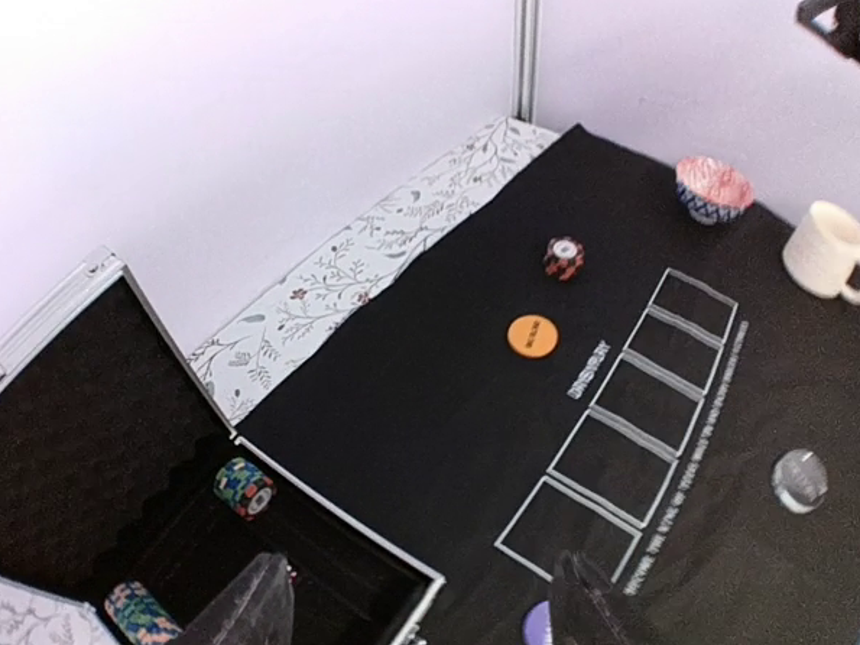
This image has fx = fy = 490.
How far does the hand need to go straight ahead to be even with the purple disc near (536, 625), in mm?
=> 124 mm
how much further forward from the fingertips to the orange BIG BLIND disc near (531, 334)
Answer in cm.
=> 36.7 cm
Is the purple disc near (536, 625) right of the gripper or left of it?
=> right
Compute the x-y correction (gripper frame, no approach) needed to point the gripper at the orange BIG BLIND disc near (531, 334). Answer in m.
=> right by 0.108 m, down by 0.123 m
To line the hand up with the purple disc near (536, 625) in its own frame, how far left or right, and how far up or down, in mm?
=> right by 85 mm, down by 240 mm
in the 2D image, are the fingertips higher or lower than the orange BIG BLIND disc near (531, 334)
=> lower
